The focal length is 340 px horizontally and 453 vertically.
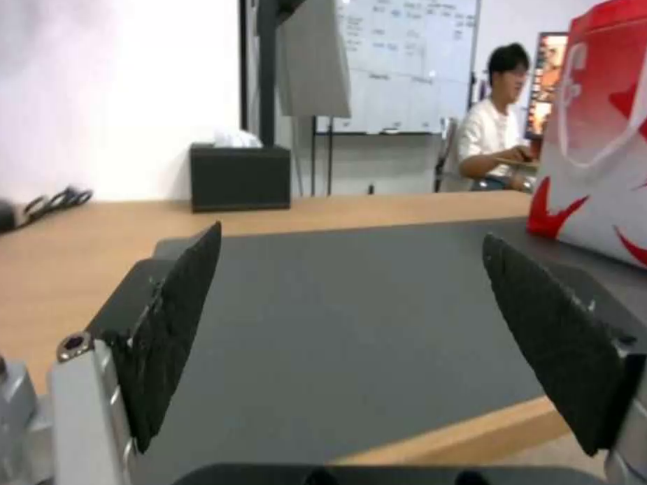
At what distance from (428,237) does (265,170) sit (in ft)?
1.114

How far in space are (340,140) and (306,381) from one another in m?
3.078

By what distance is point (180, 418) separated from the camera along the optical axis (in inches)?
9.11

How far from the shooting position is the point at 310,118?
117.81 inches

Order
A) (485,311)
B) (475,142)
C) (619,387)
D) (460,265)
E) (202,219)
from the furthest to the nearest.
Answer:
(475,142) > (202,219) > (460,265) > (485,311) > (619,387)

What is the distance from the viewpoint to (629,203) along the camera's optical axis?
18.68 inches

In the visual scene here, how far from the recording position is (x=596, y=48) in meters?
0.470

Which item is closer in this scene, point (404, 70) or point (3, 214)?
point (3, 214)

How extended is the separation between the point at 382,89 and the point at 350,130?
0.420 meters

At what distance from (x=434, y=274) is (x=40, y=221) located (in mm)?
661

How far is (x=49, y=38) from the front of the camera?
650mm

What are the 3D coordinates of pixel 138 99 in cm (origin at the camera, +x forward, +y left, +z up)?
(71.4, 39.1, 22.8)

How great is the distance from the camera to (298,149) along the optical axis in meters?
3.131

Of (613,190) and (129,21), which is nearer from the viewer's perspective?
(613,190)

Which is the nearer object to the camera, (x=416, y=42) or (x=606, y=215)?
(x=606, y=215)

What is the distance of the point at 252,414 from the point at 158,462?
0.062 meters

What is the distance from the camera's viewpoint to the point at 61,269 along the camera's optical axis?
42.4cm

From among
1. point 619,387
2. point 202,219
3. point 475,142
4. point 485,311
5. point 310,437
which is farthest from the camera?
point 475,142

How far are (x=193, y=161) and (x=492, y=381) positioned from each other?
0.579 metres

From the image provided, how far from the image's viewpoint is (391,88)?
313.4 cm

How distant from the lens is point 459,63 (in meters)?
3.246

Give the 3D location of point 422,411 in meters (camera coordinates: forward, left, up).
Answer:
(0.250, -0.074, -0.094)

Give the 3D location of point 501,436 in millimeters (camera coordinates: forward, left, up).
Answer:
(242, -129, -105)
